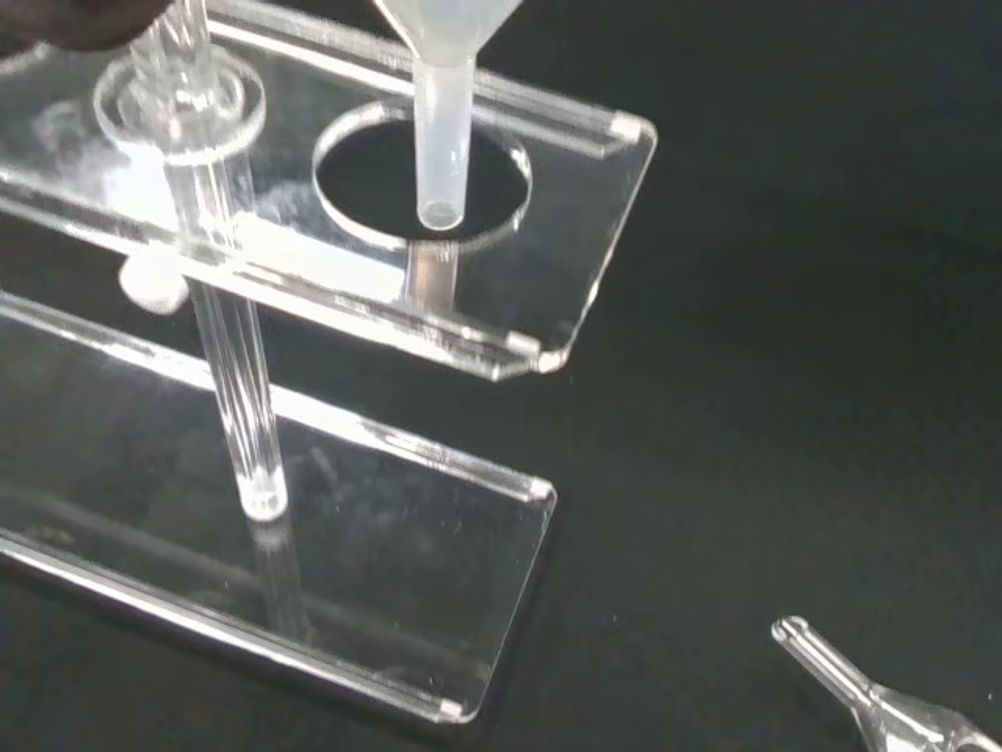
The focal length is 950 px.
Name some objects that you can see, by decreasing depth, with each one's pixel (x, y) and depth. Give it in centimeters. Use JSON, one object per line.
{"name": "clear acrylic rack", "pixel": [382, 563], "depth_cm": 34.7}
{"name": "clear glass tube", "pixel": [888, 719], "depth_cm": 32.0}
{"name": "clear glass tube", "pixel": [176, 83], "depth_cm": 20.6}

